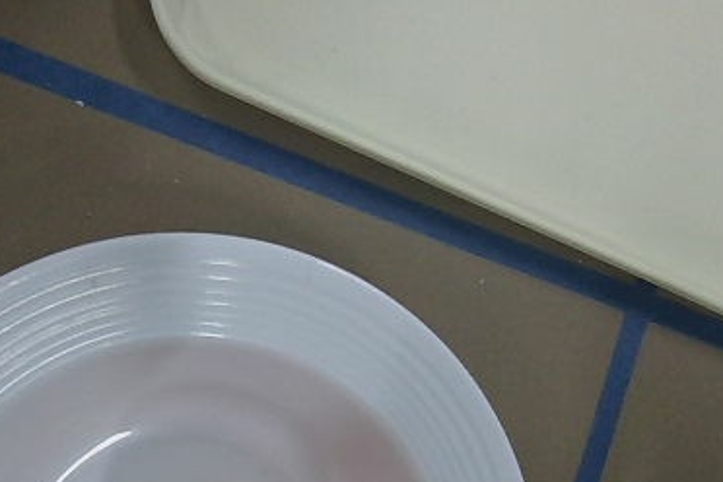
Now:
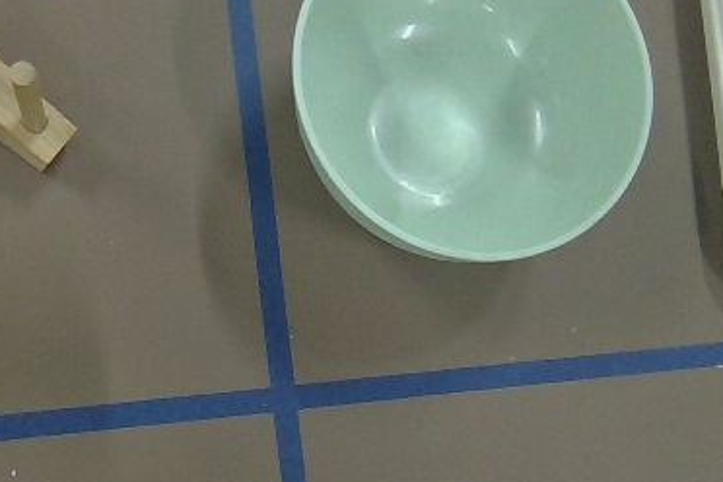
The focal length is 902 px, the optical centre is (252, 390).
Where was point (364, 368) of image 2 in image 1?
out of view
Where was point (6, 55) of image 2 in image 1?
out of view
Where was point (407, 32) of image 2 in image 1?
out of view
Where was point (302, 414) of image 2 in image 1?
out of view
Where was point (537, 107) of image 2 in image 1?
out of view
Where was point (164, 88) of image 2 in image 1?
out of view
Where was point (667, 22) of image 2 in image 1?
out of view
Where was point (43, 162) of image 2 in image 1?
out of view
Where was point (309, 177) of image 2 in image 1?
out of view
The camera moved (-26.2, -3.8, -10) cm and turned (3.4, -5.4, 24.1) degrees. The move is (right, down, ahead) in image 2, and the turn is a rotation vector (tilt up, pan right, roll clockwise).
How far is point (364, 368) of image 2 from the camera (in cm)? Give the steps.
Same point in image 1: out of view, so can't triangulate
Depth: about 36.7 cm
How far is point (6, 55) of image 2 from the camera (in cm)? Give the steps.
Same point in image 1: out of view, so can't triangulate
Depth: about 35.7 cm
